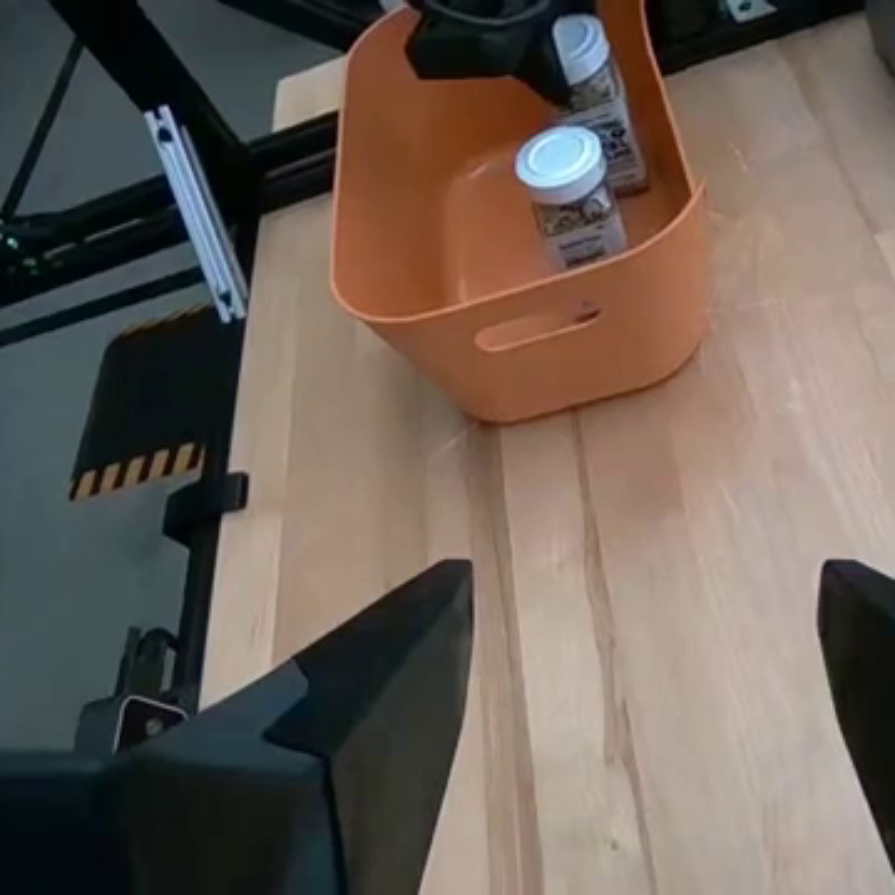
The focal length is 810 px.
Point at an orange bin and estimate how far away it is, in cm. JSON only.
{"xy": [413, 252], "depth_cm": 50.4}
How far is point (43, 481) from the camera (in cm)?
187.1
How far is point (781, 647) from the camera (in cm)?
35.8
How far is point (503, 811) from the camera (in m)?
0.36
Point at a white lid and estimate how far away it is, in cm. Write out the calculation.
Location: (558, 157)
Edges: (515, 165), (605, 165)
Size in the image = 605 - 515 = 90 px
Real size ≈ 4.6 cm
Depth = focal length * real size / size in the image = 810 * 4.6 / 90 = 41.4 cm
